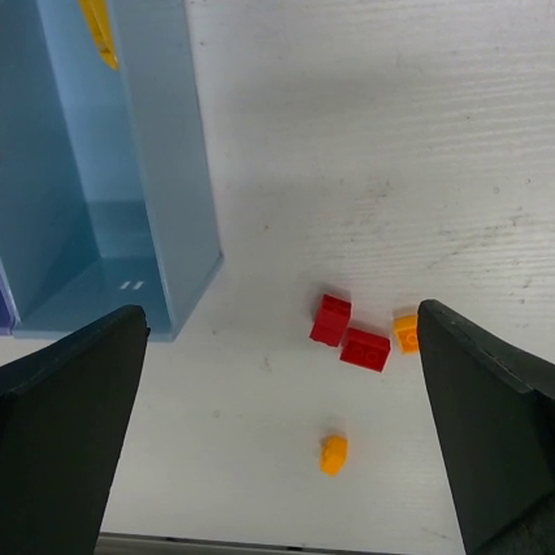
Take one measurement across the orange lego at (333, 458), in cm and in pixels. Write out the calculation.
True span: about 2.2 cm
Edge pixels: (332, 475), (336, 436)
Apparent span = sqrt((336 - 332)^2 + (475 - 436)^2) = 39 px
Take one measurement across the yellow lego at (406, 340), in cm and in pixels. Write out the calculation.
True span: about 2.0 cm
Edge pixels: (405, 316), (407, 354)
Apparent span = sqrt((407 - 405)^2 + (354 - 316)^2) = 38 px
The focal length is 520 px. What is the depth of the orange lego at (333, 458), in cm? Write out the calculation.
Depth = focal length * true span / apparent span = 520 * 2.2 / 39 = 29.3 cm
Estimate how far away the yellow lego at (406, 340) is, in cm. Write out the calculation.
Depth = focal length * true span / apparent span = 520 * 2.0 / 38 = 27.4 cm
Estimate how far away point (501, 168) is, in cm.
23.6
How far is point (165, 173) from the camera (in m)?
0.202
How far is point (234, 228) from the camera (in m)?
0.268
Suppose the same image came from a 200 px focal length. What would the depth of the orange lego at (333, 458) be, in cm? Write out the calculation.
Depth = focal length * true span / apparent span = 200 * 2.2 / 39 = 11.3 cm
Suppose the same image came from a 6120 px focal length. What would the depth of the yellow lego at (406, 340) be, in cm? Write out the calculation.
Depth = focal length * true span / apparent span = 6120 * 2.0 / 38 = 322.1 cm
